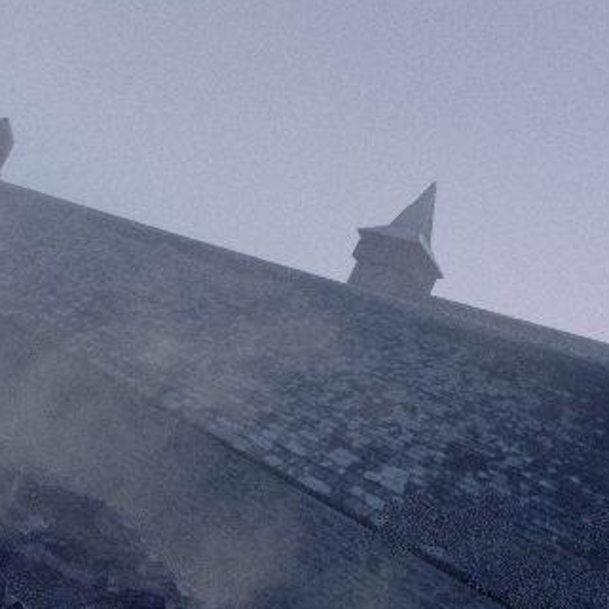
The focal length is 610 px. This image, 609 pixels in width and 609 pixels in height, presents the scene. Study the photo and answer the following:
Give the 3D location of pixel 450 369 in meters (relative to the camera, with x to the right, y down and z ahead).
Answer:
(4.09, 1.85, 16.64)

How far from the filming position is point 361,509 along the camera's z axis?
11863mm

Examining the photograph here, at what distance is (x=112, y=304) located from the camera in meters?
21.8

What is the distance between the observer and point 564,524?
11196 millimetres

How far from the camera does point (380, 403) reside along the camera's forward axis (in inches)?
603

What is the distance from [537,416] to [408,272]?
68.6 feet

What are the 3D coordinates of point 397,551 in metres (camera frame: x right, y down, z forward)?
(1.81, 4.81, 11.23)

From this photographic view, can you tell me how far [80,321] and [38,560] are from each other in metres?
12.2

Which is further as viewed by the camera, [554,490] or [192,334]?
[192,334]

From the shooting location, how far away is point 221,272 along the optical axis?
81.1 feet

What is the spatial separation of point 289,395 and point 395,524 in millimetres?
5572

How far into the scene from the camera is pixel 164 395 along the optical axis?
16.1 metres

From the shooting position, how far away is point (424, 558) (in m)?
10.7

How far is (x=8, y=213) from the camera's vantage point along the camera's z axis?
3296 centimetres

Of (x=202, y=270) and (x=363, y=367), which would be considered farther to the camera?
(x=202, y=270)

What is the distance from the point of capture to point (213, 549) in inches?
528

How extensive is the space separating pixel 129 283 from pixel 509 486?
54.1 ft

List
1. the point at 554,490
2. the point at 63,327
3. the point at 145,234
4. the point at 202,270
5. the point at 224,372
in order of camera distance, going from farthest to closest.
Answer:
the point at 145,234 → the point at 202,270 → the point at 63,327 → the point at 224,372 → the point at 554,490

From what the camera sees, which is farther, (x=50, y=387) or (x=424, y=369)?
(x=50, y=387)

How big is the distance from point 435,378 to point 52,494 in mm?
9761

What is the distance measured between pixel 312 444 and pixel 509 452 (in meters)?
4.51

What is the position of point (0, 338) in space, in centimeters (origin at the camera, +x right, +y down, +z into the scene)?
(-1028, 128, 2112)

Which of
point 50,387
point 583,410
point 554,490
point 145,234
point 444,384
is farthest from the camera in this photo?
point 145,234
